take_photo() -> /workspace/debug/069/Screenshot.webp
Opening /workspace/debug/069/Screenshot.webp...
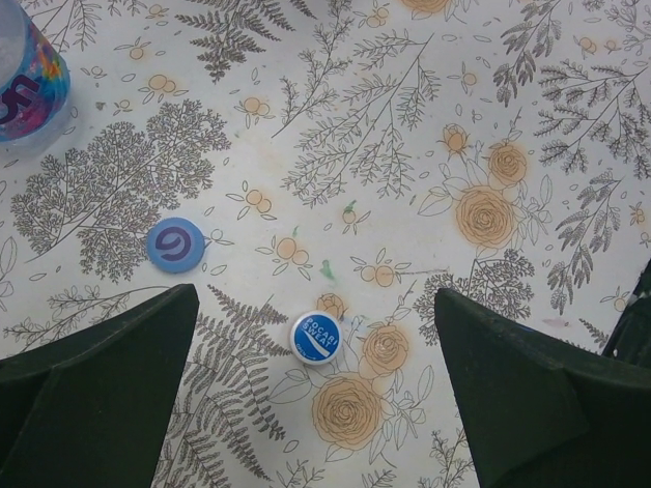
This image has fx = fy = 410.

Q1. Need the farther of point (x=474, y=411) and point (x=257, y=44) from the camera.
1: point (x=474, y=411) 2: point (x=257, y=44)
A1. 2

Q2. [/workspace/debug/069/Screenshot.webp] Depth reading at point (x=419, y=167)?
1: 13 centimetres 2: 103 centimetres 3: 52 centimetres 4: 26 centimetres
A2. 4

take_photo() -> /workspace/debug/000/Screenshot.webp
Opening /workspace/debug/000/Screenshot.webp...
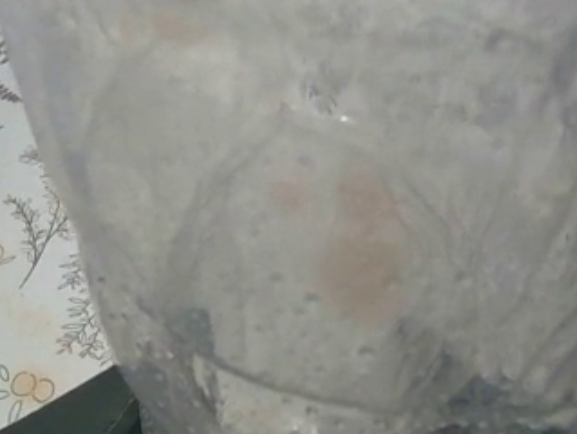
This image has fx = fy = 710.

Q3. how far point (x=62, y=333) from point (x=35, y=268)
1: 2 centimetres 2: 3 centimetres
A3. 2

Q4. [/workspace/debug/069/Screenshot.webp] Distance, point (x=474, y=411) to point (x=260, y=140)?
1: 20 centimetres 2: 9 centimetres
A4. 1

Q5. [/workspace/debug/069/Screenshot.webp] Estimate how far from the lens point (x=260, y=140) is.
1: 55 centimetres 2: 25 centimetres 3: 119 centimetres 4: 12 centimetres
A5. 2

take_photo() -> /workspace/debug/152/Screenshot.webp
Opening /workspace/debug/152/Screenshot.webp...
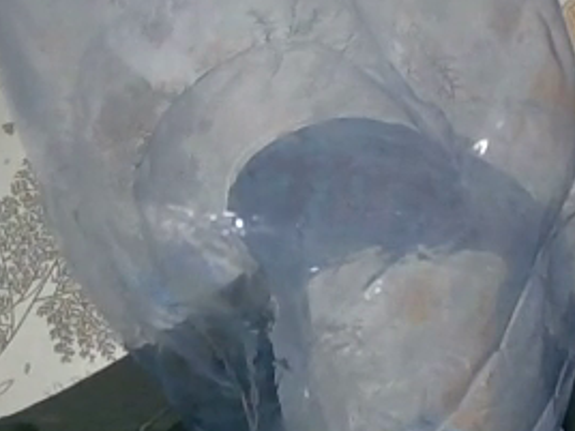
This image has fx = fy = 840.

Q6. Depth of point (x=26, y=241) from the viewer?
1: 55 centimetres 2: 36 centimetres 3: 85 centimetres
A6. 2

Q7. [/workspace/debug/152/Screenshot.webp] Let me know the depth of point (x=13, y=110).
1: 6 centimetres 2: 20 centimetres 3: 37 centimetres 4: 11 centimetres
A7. 3

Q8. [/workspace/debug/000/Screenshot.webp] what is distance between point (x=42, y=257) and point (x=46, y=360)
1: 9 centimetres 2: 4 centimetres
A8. 2

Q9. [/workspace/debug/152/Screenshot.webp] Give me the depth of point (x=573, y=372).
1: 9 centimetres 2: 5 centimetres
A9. 1

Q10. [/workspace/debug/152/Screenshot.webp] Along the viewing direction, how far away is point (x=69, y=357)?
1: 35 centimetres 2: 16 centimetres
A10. 1

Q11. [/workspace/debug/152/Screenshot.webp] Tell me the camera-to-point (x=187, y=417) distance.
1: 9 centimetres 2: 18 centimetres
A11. 1

